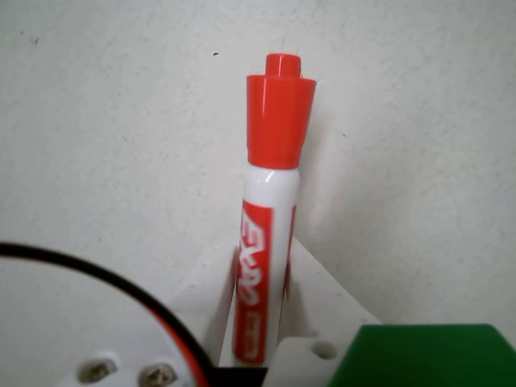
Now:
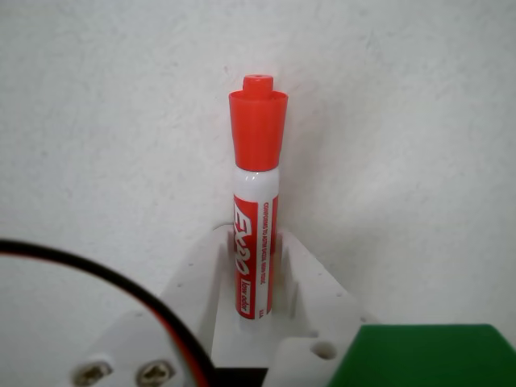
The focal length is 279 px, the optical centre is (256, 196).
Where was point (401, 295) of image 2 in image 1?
out of view
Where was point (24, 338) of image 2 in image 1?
out of view
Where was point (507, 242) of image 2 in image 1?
out of view
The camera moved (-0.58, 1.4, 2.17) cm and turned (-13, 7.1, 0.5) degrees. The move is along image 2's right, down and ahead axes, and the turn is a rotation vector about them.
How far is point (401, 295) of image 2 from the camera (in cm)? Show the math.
Same point in image 1: out of view, so can't triangulate
Depth ≈ 14.8 cm
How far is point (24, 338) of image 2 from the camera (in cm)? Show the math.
Same point in image 1: out of view, so can't triangulate
Depth ≈ 15.8 cm
